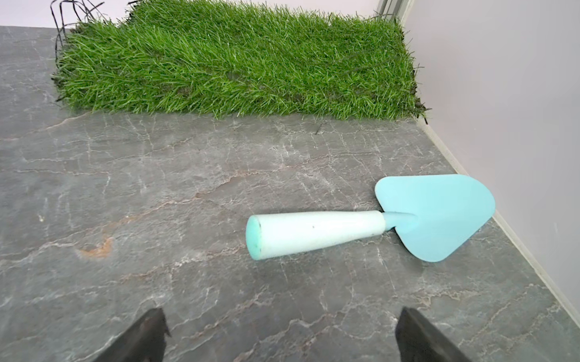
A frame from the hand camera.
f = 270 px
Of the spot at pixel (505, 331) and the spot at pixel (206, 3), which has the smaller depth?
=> The spot at pixel (505, 331) is the nearer one.
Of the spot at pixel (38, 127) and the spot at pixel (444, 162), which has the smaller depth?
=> The spot at pixel (38, 127) is the nearer one.
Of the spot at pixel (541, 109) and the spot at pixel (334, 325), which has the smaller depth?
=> The spot at pixel (334, 325) is the nearer one.
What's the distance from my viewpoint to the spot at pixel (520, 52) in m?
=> About 0.286 metres.
